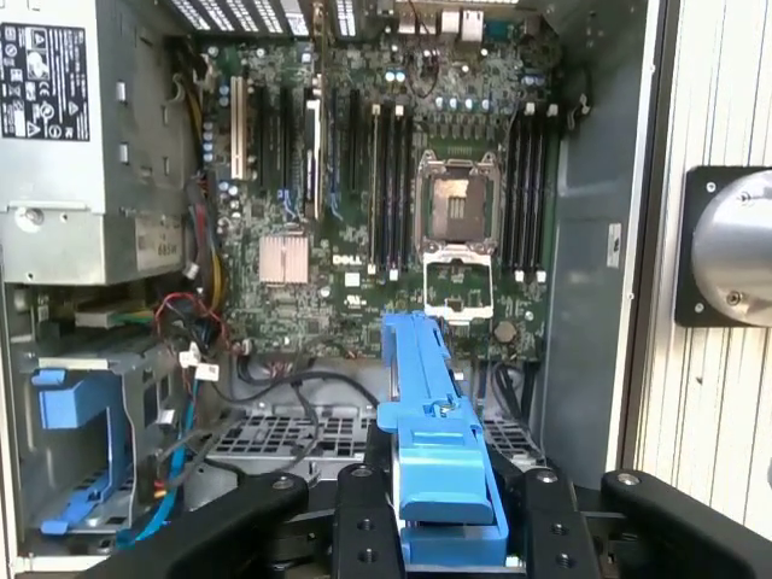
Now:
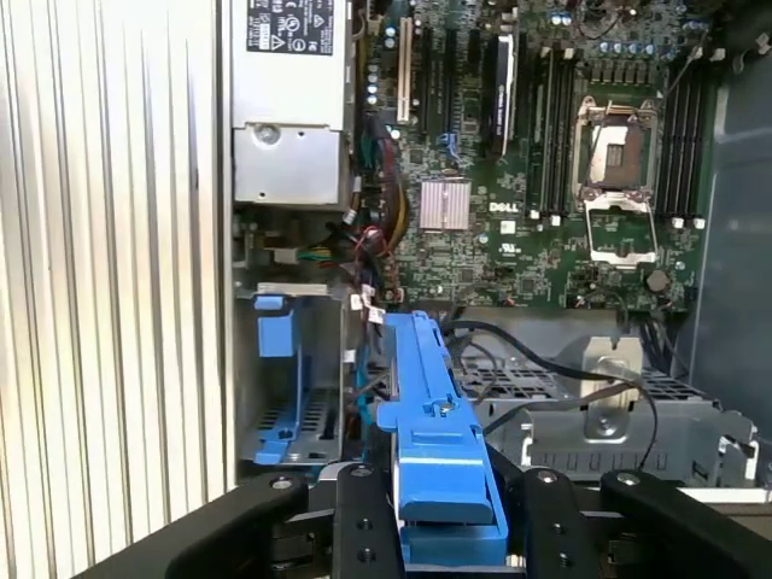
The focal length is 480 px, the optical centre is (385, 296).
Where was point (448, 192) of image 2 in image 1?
[286, 246]
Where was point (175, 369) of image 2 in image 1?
hidden
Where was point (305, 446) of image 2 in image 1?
[110, 510]
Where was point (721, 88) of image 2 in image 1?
[563, 141]
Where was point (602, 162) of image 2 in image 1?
[444, 214]
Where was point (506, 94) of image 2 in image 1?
[314, 159]
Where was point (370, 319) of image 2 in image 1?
[197, 376]
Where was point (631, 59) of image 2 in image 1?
[470, 113]
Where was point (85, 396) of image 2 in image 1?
out of view
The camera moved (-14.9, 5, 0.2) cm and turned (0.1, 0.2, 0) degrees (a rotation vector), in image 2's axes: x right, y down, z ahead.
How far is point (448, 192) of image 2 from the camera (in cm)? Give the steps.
In image 1: (286, 246)
Lens distortion: small
Corrected for the turn = (286, 246) rotated by (-0.1, -0.2, 0) degrees = (284, 247)
Shift in x = 284 - 448 = -164 px
Pixels from centre = 284 - 385 = -101 px
Depth = (focal length × move right - pixels from centre × move ahead) / shift = (480 × (-14.9) - (-101) × 0.2) / (-164) = (-7152 - (-20.2)) / (-164) = -7131.8 / (-164) = 43.5 cm
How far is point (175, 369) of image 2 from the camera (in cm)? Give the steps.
In image 1: hidden, so can't triangulate
Estimated depth ≈ 47.0 cm
